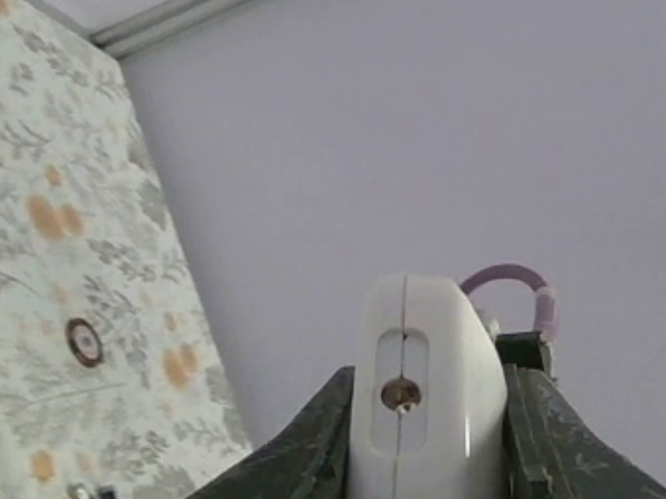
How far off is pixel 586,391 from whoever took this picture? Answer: 81.0 centimeters
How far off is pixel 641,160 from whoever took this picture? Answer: 82.4 centimeters
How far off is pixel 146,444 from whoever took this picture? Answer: 68.2 centimeters
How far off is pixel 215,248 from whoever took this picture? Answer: 93.9 centimeters
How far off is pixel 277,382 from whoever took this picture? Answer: 90.0 centimeters
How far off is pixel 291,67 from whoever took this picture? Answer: 94.2 centimeters
